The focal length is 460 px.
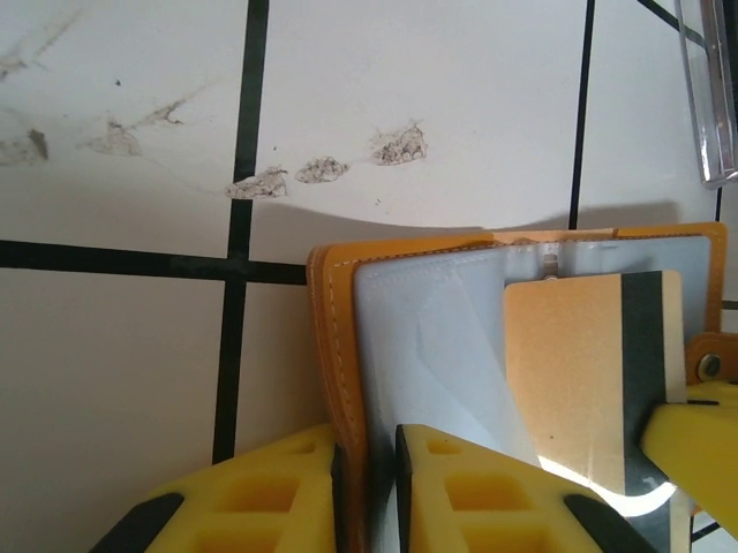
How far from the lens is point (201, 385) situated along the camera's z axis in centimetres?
8.1

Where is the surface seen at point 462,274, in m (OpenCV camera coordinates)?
(0.021, -0.001, 0.101)

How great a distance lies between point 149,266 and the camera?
0.247 feet

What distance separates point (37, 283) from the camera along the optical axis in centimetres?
6.7

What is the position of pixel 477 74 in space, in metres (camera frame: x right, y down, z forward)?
(0.028, -0.051, 0.113)

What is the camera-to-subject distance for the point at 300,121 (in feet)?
0.289

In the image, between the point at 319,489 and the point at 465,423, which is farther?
the point at 465,423

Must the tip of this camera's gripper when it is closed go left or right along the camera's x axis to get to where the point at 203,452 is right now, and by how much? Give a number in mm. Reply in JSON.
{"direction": "left", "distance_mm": 31}

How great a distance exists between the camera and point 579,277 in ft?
0.393

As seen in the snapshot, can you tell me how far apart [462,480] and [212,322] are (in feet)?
0.163

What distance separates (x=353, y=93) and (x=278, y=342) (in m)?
0.053

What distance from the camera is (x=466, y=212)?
113mm

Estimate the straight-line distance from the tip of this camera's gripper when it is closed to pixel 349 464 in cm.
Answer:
1.1

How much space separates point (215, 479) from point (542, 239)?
9.6 centimetres

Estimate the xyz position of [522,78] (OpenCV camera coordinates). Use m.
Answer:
(0.042, -0.054, 0.121)

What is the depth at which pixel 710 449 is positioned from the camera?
11.4 centimetres

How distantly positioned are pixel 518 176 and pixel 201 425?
0.098 metres

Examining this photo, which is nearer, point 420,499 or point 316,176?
point 420,499

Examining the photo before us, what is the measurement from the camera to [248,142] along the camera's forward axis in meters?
0.083

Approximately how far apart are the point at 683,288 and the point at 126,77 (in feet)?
0.503

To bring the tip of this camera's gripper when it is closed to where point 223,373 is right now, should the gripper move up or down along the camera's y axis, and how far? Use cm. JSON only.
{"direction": "up", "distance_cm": 1.7}

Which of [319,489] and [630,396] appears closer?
[319,489]

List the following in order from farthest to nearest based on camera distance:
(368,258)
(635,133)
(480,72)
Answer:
1. (635,133)
2. (480,72)
3. (368,258)

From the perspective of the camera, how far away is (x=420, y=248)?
0.099 m

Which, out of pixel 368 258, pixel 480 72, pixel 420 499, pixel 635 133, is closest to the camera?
pixel 420 499

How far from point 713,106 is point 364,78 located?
0.550ft

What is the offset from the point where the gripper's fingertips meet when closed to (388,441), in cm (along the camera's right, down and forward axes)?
(0.3, -0.3, -0.6)
